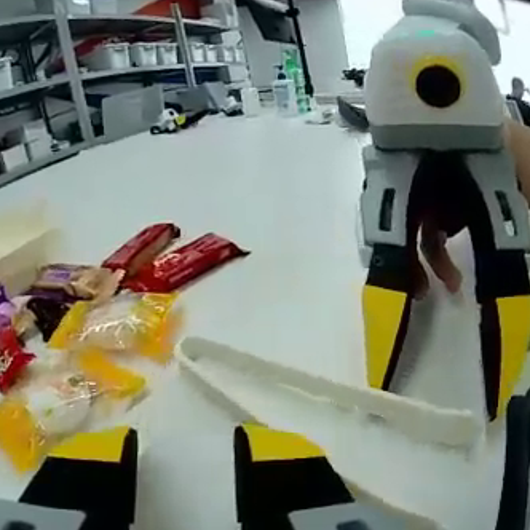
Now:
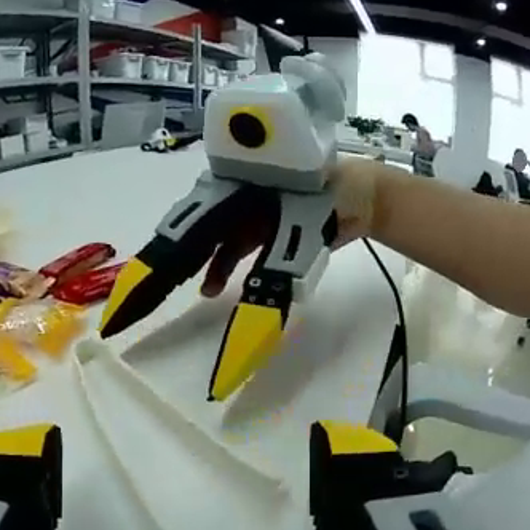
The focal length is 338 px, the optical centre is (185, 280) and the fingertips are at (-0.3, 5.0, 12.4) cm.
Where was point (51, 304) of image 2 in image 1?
[136, 298]
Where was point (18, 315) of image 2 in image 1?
[100, 318]
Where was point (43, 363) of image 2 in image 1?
[148, 369]
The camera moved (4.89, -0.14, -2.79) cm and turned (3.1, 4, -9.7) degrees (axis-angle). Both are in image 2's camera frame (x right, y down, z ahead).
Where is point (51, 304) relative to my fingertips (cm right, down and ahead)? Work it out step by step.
In image 1: (136, 298)
Lens distortion: too large to triangulate
Estimated depth ≈ 21.9 cm
Right of the camera ≈ -9.1 cm
Down from the camera ≈ 1.6 cm
Offset = (right, down, depth) − fingertips = (-9.1, 1.6, 21.9) − (-0.3, 5.0, 12.4) = (-8.8, -3.4, 9.5) cm
If I closed now, would that point be between the fingertips? no
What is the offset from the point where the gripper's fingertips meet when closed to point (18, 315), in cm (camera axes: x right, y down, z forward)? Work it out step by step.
In image 1: (100, 318)
Lens distortion: too large to triangulate
Estimated depth ≈ 20.6 cm
Right of the camera ≈ -11.2 cm
Down from the camera ≈ 2.3 cm
Offset = (right, down, depth) − fingertips = (-11.2, 2.3, 20.6) − (-0.3, 5.0, 12.4) = (-10.9, -2.7, 8.2) cm
If I closed now, would that point be between the fingertips? no
